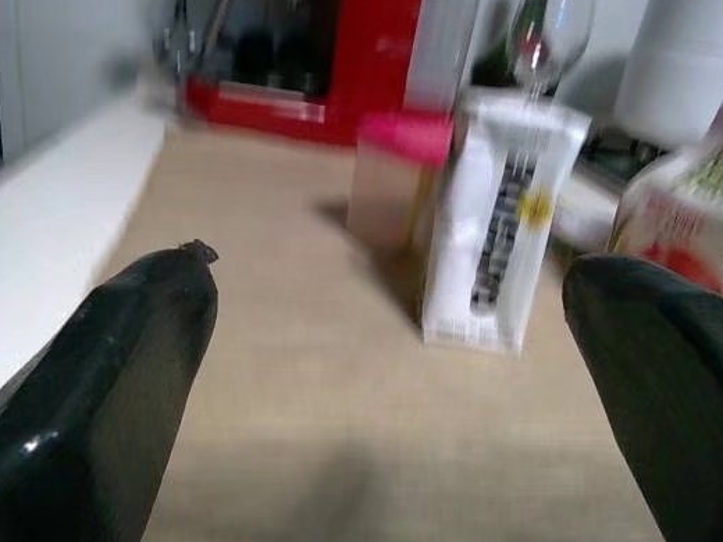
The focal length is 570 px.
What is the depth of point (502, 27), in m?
0.697
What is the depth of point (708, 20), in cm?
52.3
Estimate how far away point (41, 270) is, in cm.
24.1
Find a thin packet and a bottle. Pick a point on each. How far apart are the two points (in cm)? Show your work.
Thin packet: at (517, 153), depth ≈ 21.0 cm
Bottle: at (490, 71), depth ≈ 63.0 cm
Difference across the image ≈ 17.0 cm
Depth difference = 63.0 − 21.0 = 42.0 cm
Straight-line distance = √(difference across the image² + depth difference²) = √(17.0² + 42.0²) = 45.3 cm
